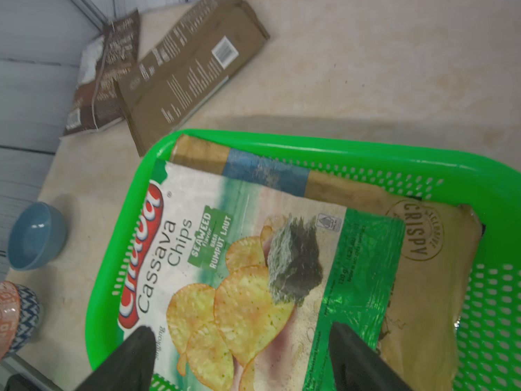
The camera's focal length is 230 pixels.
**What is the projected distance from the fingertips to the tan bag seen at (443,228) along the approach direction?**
8.9 cm

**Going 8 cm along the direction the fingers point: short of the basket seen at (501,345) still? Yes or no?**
No

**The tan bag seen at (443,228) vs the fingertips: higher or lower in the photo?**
Higher

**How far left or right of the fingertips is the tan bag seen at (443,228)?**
15.3 cm to the right

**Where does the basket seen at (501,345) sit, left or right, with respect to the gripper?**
Right

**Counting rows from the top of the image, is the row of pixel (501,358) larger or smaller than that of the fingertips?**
Larger

